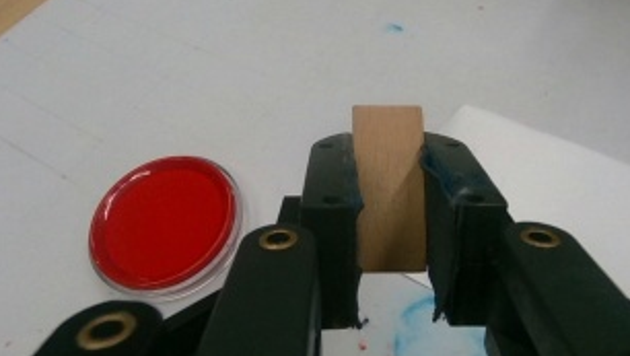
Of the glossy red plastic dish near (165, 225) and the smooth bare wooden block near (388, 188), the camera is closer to the smooth bare wooden block.
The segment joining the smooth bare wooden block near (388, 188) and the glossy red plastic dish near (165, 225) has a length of 0.165 m.
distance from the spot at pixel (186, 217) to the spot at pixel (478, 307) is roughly 0.181 m
